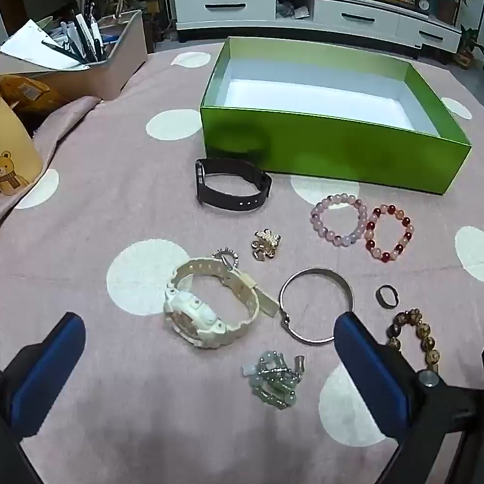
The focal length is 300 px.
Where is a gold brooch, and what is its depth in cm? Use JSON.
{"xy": [266, 241], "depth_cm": 23.4}
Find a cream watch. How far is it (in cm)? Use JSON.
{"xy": [190, 316], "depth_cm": 17.8}
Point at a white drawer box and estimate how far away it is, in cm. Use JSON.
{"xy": [220, 5], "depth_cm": 141.9}
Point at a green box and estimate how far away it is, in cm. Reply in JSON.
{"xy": [310, 132], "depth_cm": 24.7}
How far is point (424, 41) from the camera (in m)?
1.381
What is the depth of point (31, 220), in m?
0.284
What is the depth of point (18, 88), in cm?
32.2
